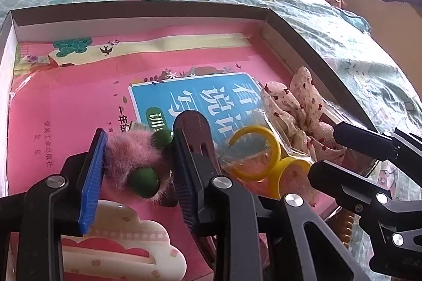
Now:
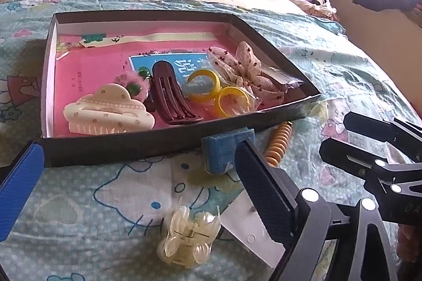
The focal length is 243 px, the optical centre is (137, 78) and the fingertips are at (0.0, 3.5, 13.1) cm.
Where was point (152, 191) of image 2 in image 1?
out of view
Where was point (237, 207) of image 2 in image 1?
out of view
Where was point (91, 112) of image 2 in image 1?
[69, 255]
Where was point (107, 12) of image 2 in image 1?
[94, 5]
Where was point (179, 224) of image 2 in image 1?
out of view
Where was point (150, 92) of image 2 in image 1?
[170, 172]
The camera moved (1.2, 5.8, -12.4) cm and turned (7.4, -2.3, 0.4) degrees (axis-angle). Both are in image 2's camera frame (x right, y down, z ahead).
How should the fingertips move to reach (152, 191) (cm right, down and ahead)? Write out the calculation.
In image 1: out of view, so can't triangulate
Estimated depth ≈ 16.8 cm
Right of the camera ≈ 1.1 cm
Down from the camera ≈ 8.5 cm
From the fingertips = (right, down, depth) - fingertips = (1.1, 8.5, 16.8) - (0.0, 3.5, 13.1) = (1.1, 5.0, 3.7) cm
Is that point where the fingertips would close? no
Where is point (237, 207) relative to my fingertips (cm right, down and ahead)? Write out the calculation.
In image 1: out of view, so can't triangulate
Estimated depth ≈ 15.4 cm
Right of the camera ≈ 7.6 cm
Down from the camera ≈ 9.8 cm
From the fingertips = (right, down, depth) - fingertips = (7.6, 9.8, 15.4) - (0.0, 3.5, 13.1) = (7.6, 6.3, 2.3) cm
Is that point where the fingertips would close? no
